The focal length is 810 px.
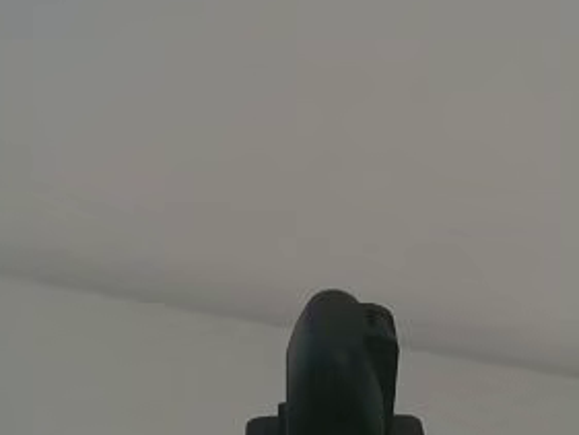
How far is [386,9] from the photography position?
428 millimetres

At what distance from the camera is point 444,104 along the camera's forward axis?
1.421 ft

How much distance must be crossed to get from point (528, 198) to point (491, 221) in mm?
24

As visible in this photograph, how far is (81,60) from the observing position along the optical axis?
511mm

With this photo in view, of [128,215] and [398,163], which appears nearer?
[398,163]

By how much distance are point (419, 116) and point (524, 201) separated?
7.2 cm

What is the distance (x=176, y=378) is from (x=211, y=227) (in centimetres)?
14.1

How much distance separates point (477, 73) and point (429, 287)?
125 millimetres

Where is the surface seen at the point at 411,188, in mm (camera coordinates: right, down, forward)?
(68, -15, 455)

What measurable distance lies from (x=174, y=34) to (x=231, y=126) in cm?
6.3

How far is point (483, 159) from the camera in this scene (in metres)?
0.435

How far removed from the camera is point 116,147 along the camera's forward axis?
20.63 inches

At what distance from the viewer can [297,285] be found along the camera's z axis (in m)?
0.501

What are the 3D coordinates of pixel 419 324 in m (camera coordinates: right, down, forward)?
(0.077, 0.064, 0.477)

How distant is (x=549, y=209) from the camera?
43.1cm

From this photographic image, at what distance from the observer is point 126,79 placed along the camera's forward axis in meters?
0.503

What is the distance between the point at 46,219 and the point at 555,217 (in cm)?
34.1

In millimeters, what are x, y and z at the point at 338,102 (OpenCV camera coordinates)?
(28, -63, 455)

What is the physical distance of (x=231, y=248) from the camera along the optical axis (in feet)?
1.685

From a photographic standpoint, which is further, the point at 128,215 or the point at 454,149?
the point at 128,215
